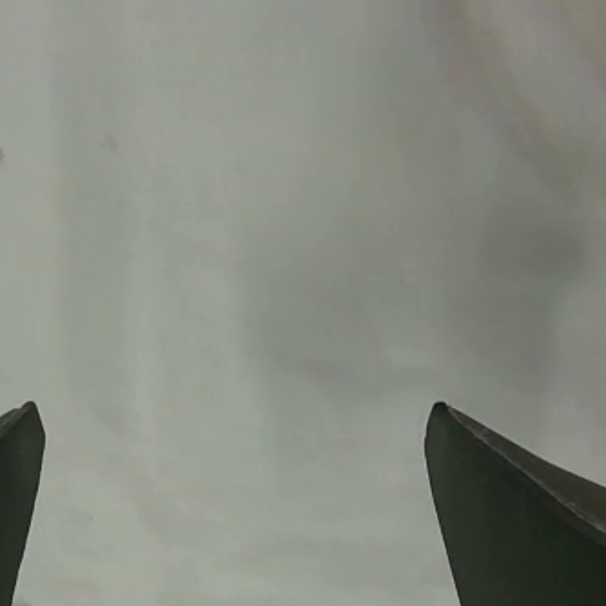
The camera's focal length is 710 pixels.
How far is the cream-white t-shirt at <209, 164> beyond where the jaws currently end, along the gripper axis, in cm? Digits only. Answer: 9.8
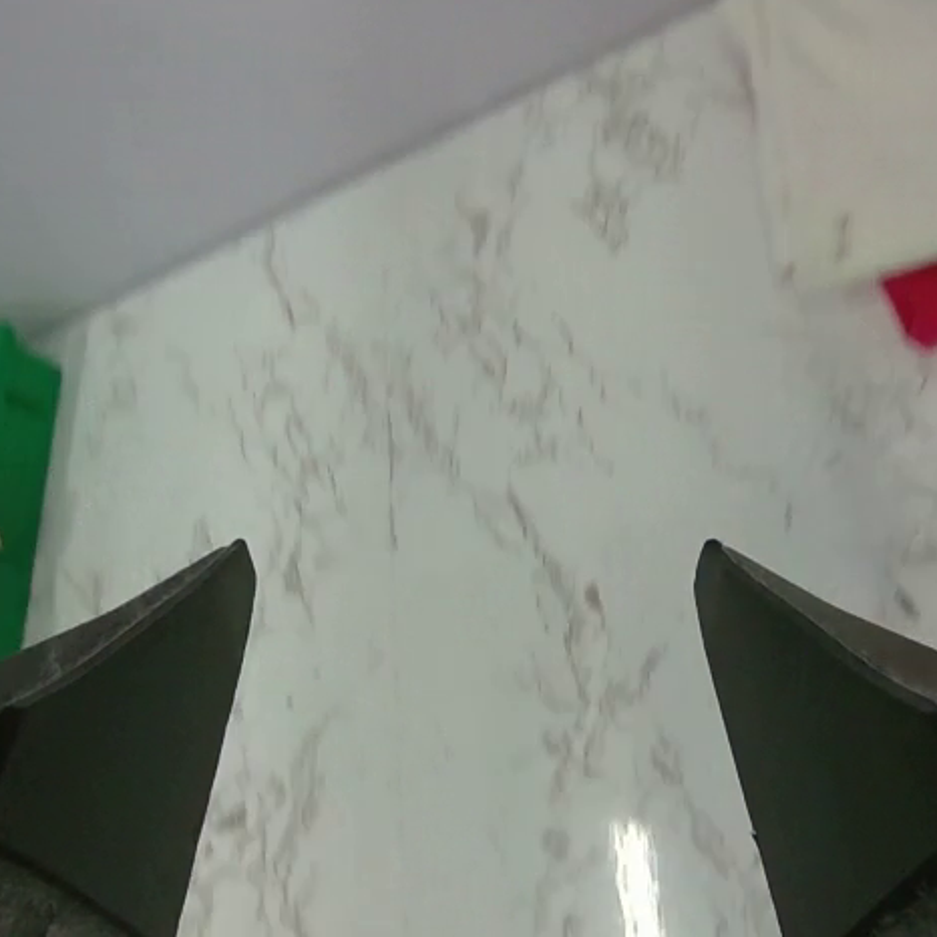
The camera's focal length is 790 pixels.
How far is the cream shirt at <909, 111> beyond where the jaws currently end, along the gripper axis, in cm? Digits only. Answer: 22.0
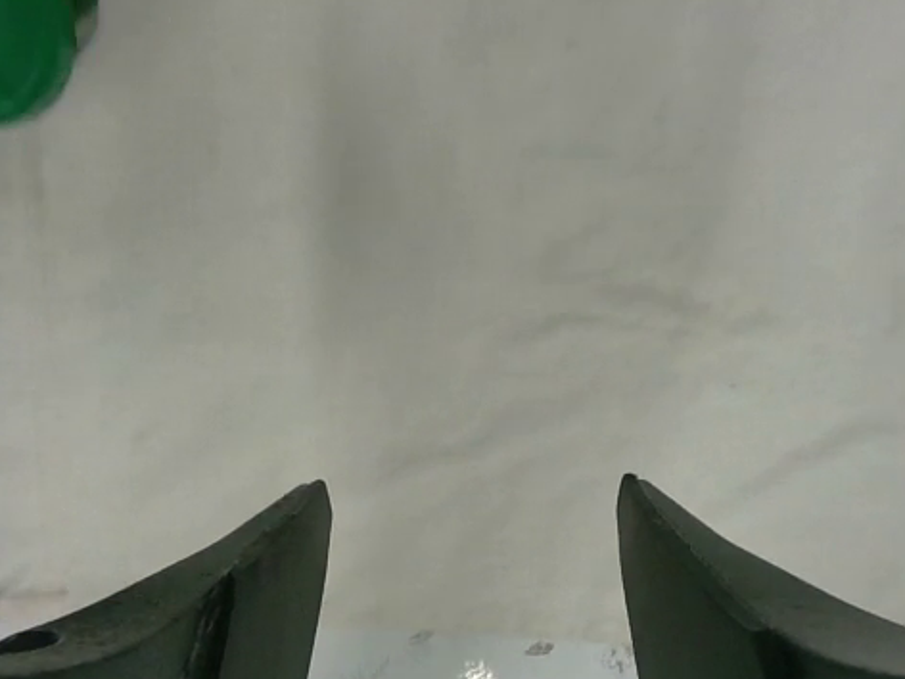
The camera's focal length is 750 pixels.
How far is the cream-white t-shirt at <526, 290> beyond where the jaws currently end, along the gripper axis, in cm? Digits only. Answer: 9.8
